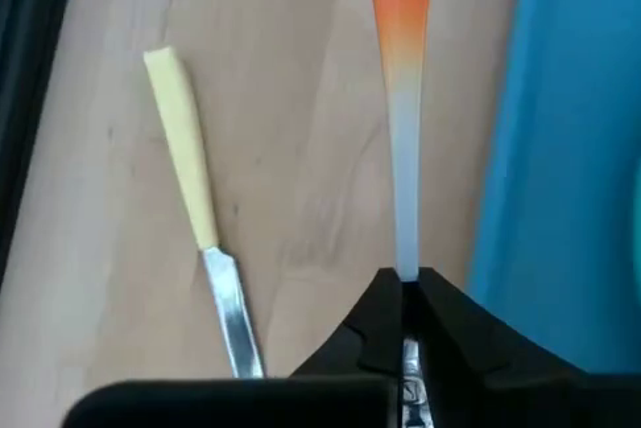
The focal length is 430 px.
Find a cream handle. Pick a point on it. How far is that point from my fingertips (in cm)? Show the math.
Where the fingertips would meet: pixel (402, 284), depth ≈ 11.0 cm
Cream handle: pixel (166, 71), depth ≈ 23.2 cm
Ahead = object depth - fingertip depth = 23.2 - 11.0 = 12.2 cm
Right of the fingertips ≈ -11.7 cm
Down from the fingertips ≈ -9.4 cm
Distance = √(ahead² + right² + down²) = √(12.2² + (-11.7)² + (-9.4)²) = 19.3 cm
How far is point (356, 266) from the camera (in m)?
0.220
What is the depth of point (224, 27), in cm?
23.5
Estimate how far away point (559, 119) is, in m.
0.211
